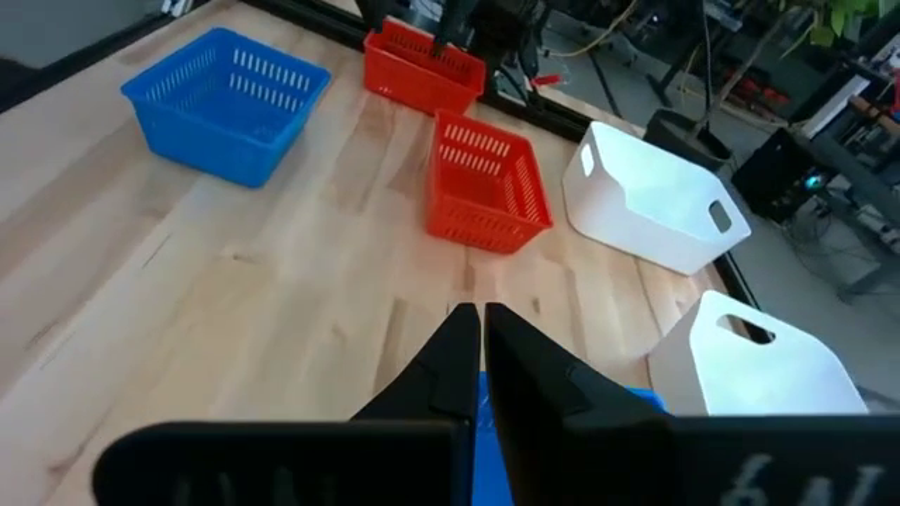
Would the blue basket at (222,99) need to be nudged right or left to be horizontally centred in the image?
Right
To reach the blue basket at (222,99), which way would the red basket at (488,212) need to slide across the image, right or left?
Left
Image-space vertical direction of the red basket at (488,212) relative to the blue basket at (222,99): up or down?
Down
